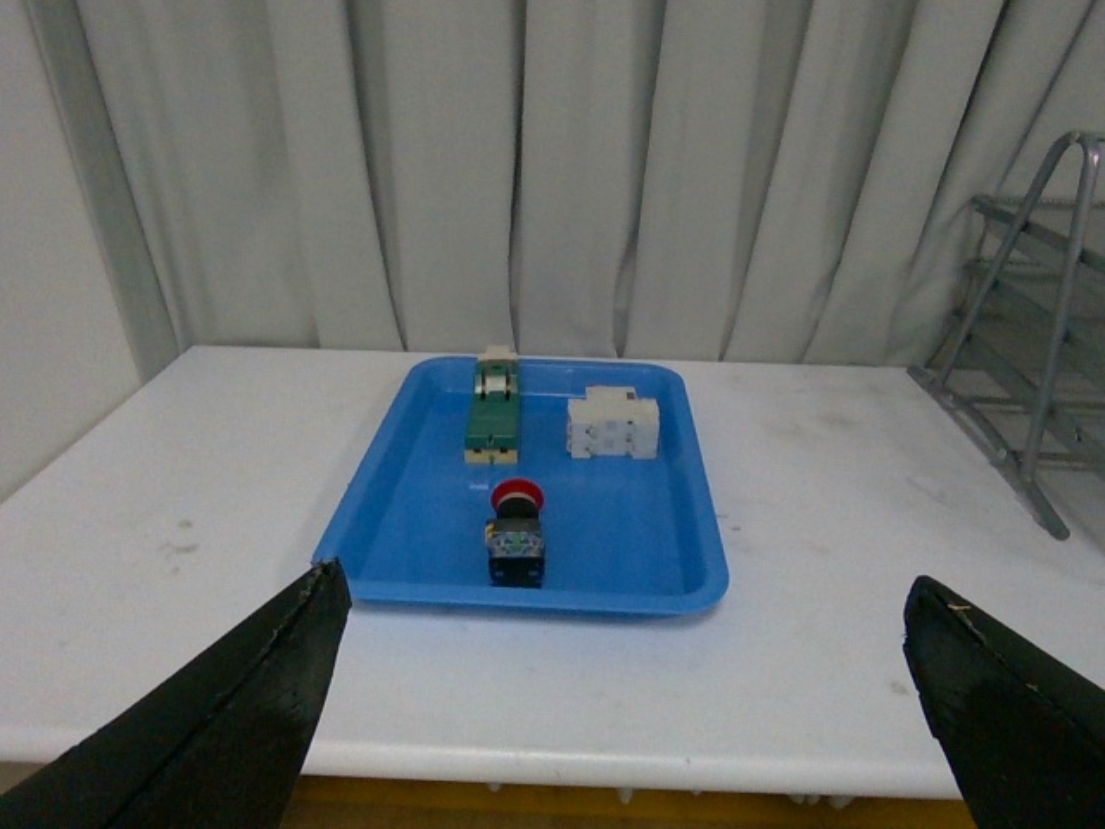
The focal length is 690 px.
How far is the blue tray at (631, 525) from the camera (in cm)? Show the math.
Actual span: about 26.2 cm
Opposite edges: (355, 476), (708, 492)
Apparent span = sqrt((708 - 355)^2 + (492 - 476)^2) = 353 px
Distance = focal length * actual span / apparent span = 690 * 26.2 / 353 = 51.2 cm
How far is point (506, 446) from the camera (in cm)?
58.2
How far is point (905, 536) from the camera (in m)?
0.517
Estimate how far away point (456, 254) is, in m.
0.691
